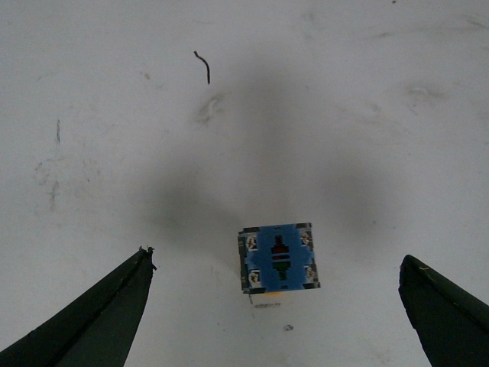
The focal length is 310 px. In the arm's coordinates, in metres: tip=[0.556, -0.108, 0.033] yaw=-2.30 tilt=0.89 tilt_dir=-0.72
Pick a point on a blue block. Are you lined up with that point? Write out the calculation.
Blue block: at (279, 258)
Going straight down, the gripper lands at: (263, 264)
Error right in the image ≈ 0.007 m
Error up in the image ≈ 0.003 m
Image right, in the arm's axes = (cos(yaw), sin(yaw)) = (cos(-2.30), sin(-2.30)) = (-0.666, -0.746)
Image up, in the arm's axes = (-sin(yaw), cos(yaw)) = (0.746, -0.666)
Move = error right × image right + error up × image up = 0.007 × (-0.666, -0.746) + 0.003 × (0.746, -0.666) = (-0.002, -0.007) m
Goal = tip + move = (0.556, -0.108) + (-0.002, -0.007) = (0.554, -0.115) m
Distance to move = √((-0.002)² + (-0.007)²) = 0.007 m
Lined up (within 0.02 m)? 0.007 < 0.02, so yes
